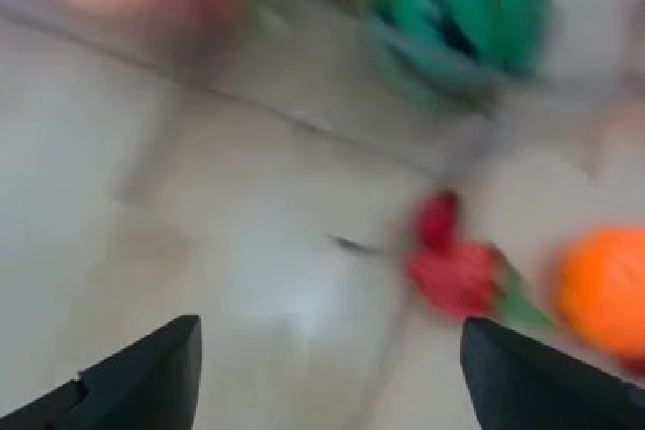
Prompt: Measured only along the gripper's pointing direction, how far away from the fingertips is the red strawberry near (452, 274)?
[a] 3 in [b] 11 in [c] 6 in [d] 2 in
Response: [a]

Prompt: Align with the red strawberry near (452, 274): left or right?
[a] right [b] left
Response: [a]

Prompt: I want to know the distance between the gripper fingertips and the orange fruit near (633, 280).
[a] 5 in [b] 9 in
Response: [a]

